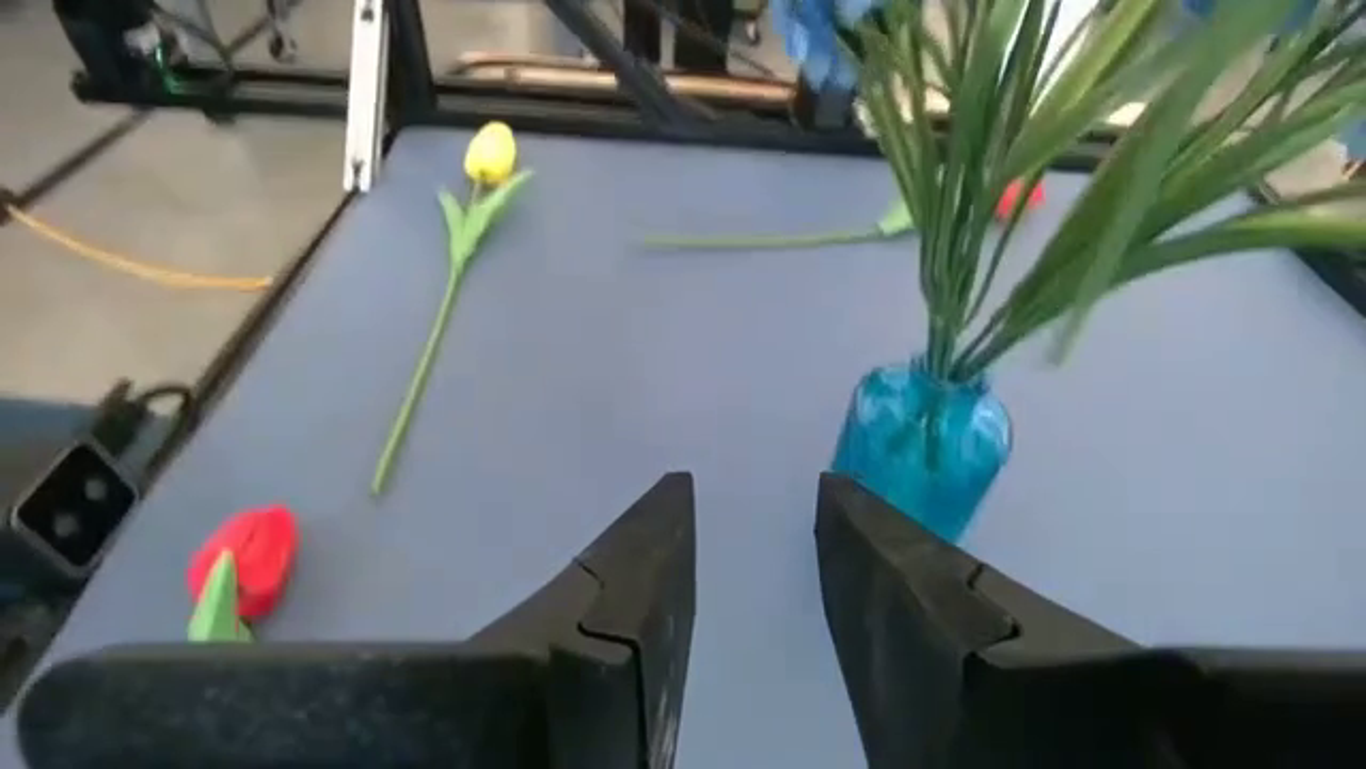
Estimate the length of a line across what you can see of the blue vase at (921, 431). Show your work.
Physical size ≈ 6.2 cm
Edge pixels: (855, 392), (996, 477)
Size in pixels = √((996 − 855)² + (477 − 392)²) = 165 px
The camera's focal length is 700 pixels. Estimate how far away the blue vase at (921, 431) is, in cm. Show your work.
Depth = focal length × physical size ÷ size in pixels = 700 × 6.2 ÷ 165 = 26.3 cm
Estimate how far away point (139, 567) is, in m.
0.288
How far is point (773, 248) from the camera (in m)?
0.495
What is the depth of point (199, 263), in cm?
183.9
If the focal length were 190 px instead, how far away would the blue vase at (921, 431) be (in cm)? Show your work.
Depth = focal length × physical size ÷ size in pixels = 190 × 6.2 ÷ 165 = 7.1 cm
